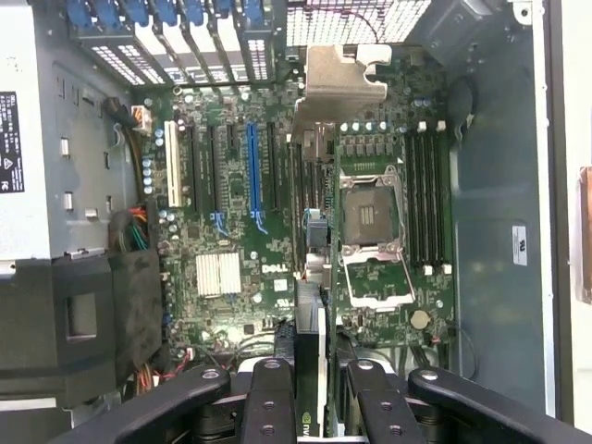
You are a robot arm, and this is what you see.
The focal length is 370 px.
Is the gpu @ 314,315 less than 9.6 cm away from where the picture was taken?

no

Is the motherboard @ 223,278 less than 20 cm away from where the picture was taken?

no

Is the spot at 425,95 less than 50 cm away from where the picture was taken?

yes

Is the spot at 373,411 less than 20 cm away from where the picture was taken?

yes

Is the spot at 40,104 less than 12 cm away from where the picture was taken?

no

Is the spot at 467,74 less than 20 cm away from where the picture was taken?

no

